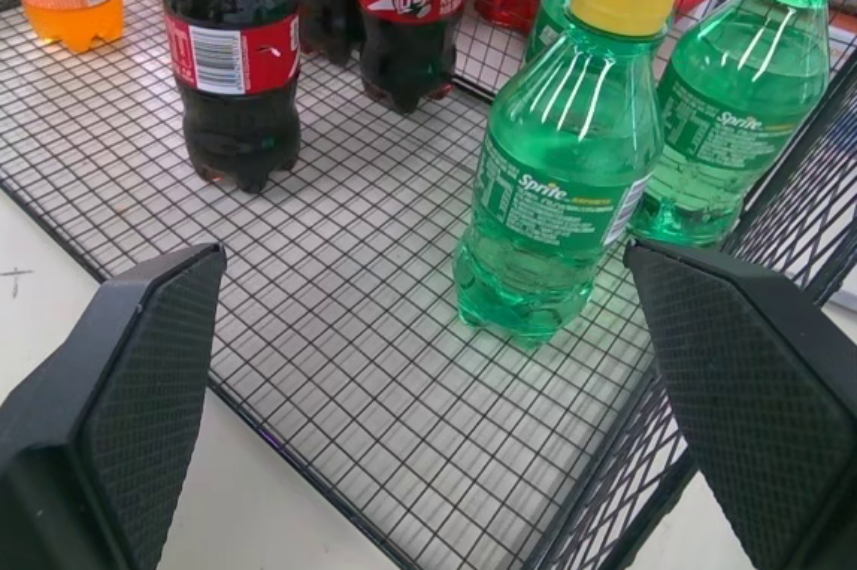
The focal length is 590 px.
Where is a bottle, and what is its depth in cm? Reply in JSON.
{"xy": [745, 78], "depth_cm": 24.2}
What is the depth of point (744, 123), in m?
0.25
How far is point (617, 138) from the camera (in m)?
0.20
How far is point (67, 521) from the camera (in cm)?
6.0
